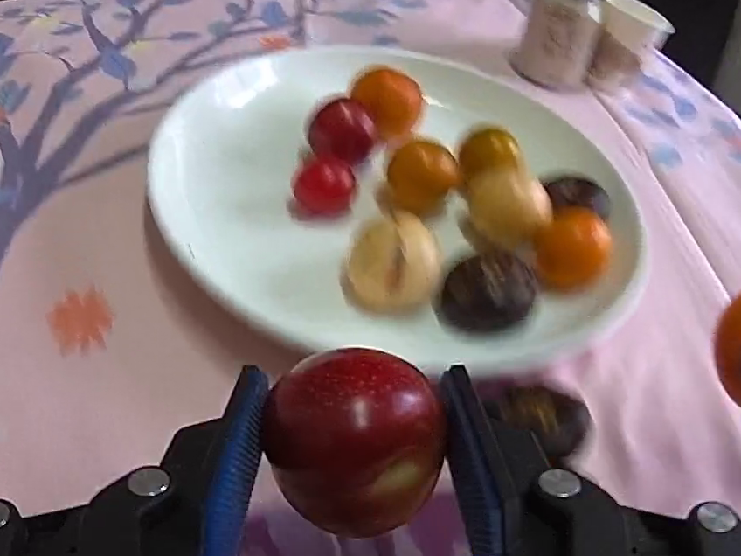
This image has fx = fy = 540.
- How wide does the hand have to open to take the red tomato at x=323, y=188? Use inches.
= 1.2
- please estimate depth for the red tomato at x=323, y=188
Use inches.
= 9.9
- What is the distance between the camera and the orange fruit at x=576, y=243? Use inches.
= 9.0
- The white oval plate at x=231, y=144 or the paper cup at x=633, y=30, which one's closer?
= white oval plate
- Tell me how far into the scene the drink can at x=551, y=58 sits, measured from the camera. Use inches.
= 16.3
